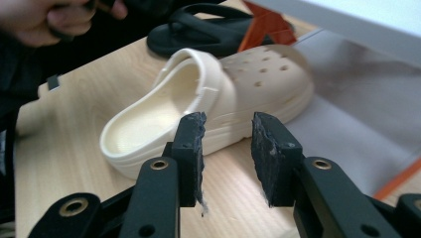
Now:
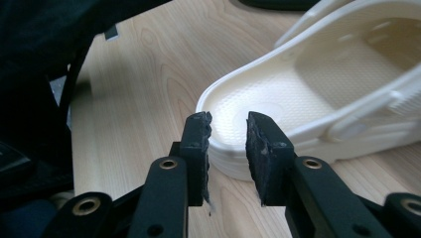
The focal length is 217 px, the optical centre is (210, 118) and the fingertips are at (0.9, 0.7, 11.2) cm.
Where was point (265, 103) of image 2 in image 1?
[151, 126]
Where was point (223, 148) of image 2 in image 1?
[126, 157]
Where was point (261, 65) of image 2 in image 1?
[146, 101]
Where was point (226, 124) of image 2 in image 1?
[125, 143]
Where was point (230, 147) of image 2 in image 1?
[129, 156]
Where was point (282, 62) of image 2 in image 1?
[160, 98]
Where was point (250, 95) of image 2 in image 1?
[141, 122]
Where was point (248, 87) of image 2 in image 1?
[141, 117]
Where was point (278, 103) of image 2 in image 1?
[159, 125]
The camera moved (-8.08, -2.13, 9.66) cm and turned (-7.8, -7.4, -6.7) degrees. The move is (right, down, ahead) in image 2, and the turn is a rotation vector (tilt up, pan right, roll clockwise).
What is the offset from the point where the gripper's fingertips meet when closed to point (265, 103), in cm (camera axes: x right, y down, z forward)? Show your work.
In image 1: (151, 126)
Lens distortion: small
Corrected for the turn = (151, 126) rotated by (7.8, 7.4, 6.7) degrees = (181, 91)
Shift in x = 181 - 265 = -84 px
Pixels from centre = 181 - 210 = -29 px
Depth = (focal length × move right - pixels from centre × move ahead) / shift = (217 × (-8.08) - (-29) × 9.66) / (-84) = (-1753.36 - (-280.14)) / (-84) = -1473.22 / (-84) = 17.5 cm
Right of the camera = (x - centre x) × depth / focal length = (265 - 210) × 17.5 / 217 = 4.4 cm
Down from the camera = (y - centre y) × depth / focal length = (103 - 118) × 17.5 / 217 = -1.2 cm
Offset = (right, down, depth) - fingertips = (4.4, -1.2, 17.5) - (0.9, 0.7, 11.2) = (3.5, -1.9, 6.3) cm
Between the fingers? no
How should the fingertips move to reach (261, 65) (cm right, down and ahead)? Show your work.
In image 1: (146, 101)
Lens distortion: small
Corrected for the turn = (146, 101) rotated by (7.8, 7.4, 6.7) degrees = (179, 66)
Shift in x = 179 - 261 = -82 px
Pixels from centre = 179 - 210 = -31 px
Depth = (focal length × move right - pixels from centre × move ahead) / shift = (217 × (-8.08) - (-31) × 9.66) / (-82) = (-1753.36 - (-299.46)) / (-82) = -1453.9 / (-82) = 17.7 cm
Right of the camera = (x - centre x) × depth / focal length = (261 - 210) × 17.7 / 217 = 4.2 cm
Down from the camera = (y - centre y) × depth / focal length = (65 - 118) × 17.7 / 217 = -4.3 cm
Offset = (right, down, depth) - fingertips = (4.2, -4.3, 17.7) - (0.9, 0.7, 11.2) = (3.3, -5.0, 6.5) cm
Between the fingers? no
